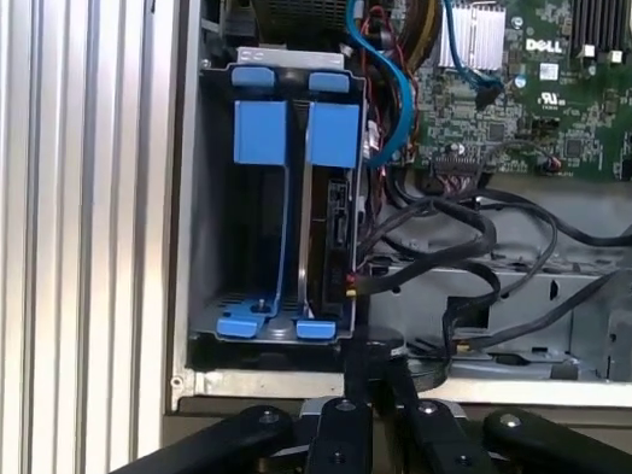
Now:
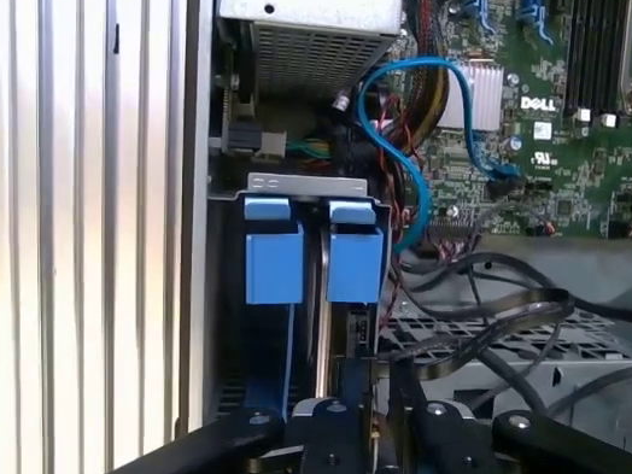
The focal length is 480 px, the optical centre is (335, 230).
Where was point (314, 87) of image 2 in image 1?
[317, 17]
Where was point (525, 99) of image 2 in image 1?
[530, 41]
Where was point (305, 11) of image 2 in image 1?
out of view
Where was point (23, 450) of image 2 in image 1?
[60, 363]
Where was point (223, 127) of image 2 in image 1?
[220, 16]
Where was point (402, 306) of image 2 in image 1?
[411, 243]
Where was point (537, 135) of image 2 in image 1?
[543, 76]
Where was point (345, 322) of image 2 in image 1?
[325, 188]
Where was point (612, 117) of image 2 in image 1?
[618, 53]
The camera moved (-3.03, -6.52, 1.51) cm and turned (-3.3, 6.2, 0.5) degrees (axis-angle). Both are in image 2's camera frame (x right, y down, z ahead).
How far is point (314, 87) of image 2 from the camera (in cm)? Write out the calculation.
Match in image 1: (317, 17)
Lens distortion: small
With the camera's turn undone = (317, 17) rotated by (3.3, -6.2, -0.5) degrees = (261, -19)
Shift in y = -19 − 87 = -106 px
Pixels from centre = -19 − 230 = -249 px
Depth = (focal length × move down − pixels from centre × move ahead) ÷ shift = (480 × (-6.52) − (-249) × 1.51) ÷ (-106) = (-3129.6 − (-375.99)) ÷ (-106) = -2753.61 ÷ (-106) = 26.0 cm
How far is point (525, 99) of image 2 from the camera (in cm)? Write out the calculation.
Match in image 1: (530, 41)
Lens distortion: small
With the camera's turn undone = (530, 41) rotated by (3.3, -6.2, -0.5) degrees = (474, 15)
Shift in y = 15 − 99 = -84 px
Pixels from centre = 15 − 230 = -215 px
Depth = (focal length × move down − pixels from centre × move ahead) ÷ shift = (480 × (-6.52) − (-215) × 1.51) ÷ (-84) = (-3129.6 − (-324.65)) ÷ (-84) = -2804.95 ÷ (-84) = 33.4 cm
